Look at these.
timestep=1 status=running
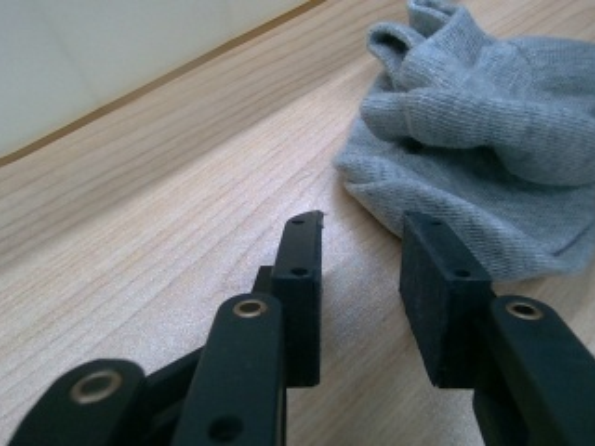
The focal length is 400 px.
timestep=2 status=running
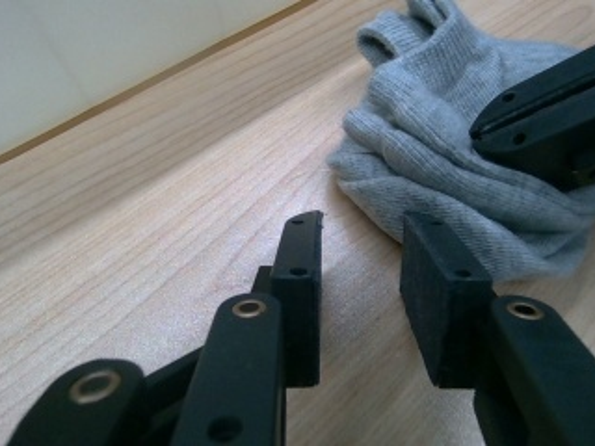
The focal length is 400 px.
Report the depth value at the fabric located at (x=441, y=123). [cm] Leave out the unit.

9.7

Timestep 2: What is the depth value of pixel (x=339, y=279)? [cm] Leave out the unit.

11.1

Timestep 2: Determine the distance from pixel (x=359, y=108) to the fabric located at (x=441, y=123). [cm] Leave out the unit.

2.1

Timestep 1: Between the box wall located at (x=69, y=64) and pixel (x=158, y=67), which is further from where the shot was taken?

pixel (x=158, y=67)

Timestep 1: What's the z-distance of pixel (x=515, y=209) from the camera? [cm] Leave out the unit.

10.0

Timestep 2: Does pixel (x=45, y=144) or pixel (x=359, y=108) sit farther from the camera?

pixel (x=45, y=144)

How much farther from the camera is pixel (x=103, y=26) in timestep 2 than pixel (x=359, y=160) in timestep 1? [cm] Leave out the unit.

2.7

